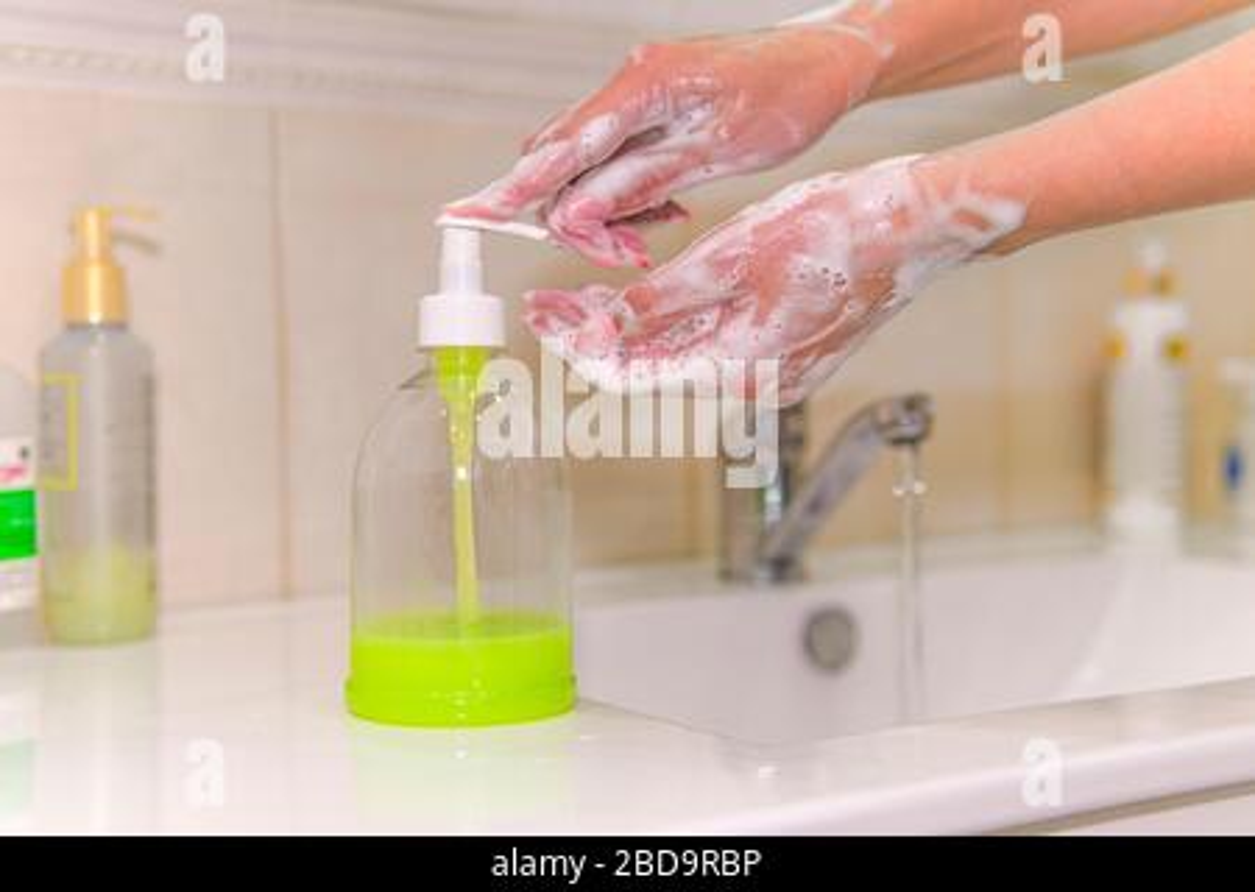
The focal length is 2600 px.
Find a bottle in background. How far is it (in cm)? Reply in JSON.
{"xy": [96, 452], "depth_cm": 119.7}
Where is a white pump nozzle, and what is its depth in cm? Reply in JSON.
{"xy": [461, 299], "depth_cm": 101.6}
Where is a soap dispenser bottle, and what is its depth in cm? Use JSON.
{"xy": [458, 536], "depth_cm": 106.0}
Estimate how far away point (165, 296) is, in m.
1.266
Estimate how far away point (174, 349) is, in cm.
127.0
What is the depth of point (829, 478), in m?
1.344
